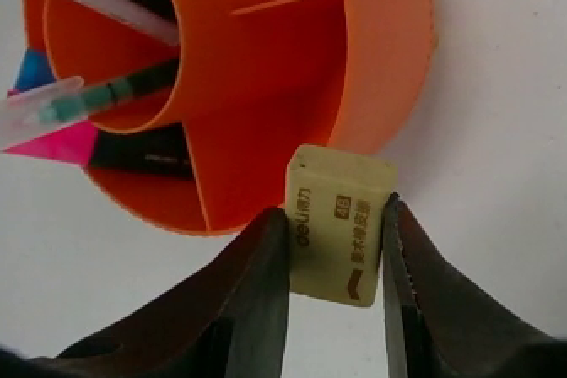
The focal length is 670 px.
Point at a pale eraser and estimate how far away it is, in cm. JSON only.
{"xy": [336, 189], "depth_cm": 13.4}
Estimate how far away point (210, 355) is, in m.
0.07
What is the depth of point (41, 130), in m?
0.21
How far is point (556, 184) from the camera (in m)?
0.28
